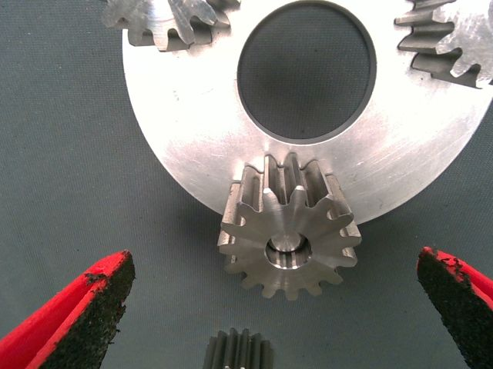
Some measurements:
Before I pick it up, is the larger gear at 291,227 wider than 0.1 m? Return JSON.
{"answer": false}
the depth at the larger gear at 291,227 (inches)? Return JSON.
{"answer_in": 4}
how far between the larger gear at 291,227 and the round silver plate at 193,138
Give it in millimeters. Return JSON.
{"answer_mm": 55}
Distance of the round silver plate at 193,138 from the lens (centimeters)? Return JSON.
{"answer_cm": 12}
